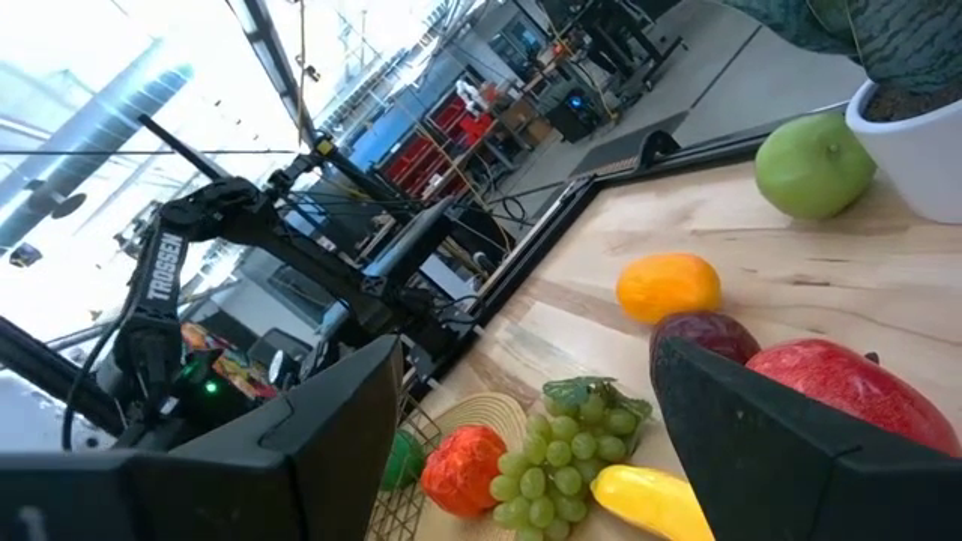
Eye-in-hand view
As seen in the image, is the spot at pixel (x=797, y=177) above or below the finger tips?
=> Above.
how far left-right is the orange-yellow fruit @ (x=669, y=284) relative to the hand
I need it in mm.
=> 127 mm right.
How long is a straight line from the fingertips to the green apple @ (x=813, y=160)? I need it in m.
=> Roughly 0.32 m.
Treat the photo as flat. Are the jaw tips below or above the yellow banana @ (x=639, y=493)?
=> Above.
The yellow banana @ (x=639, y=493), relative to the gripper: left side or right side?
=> Right.
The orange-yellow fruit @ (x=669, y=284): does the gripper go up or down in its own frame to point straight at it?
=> Down.
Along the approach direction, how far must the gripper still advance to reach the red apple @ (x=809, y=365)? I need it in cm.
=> Roughly 7 cm.
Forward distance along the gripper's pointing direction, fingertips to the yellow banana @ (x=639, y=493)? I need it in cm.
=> Roughly 11 cm.
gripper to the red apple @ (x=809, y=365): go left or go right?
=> Right.
